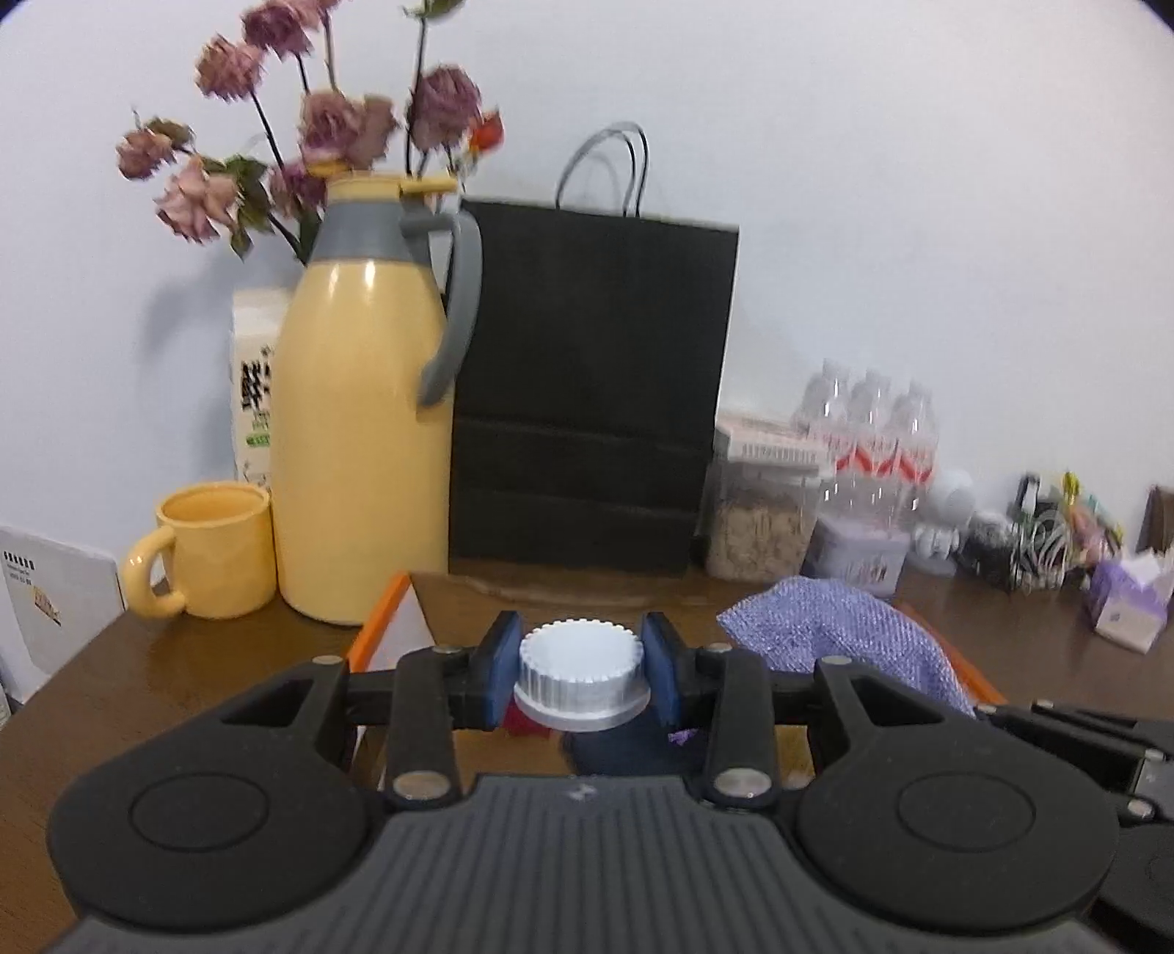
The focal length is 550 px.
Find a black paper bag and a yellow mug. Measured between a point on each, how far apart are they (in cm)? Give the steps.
Black paper bag: pixel (595, 381), depth ~ 47.5 cm
Yellow mug: pixel (213, 551), depth ~ 31.9 cm
Gap across the image ~ 30.2 cm
Depth gap = 47.5 - 31.9 = 15.6 cm
Distance = sqrt(gap across the image**2 + depth gap**2) = sqrt(30.2**2 + 15.6**2) = 34.0 cm
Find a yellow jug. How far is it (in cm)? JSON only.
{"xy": [360, 434], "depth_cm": 33.0}
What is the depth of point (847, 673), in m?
0.088
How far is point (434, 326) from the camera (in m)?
0.345
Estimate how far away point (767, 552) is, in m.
0.507
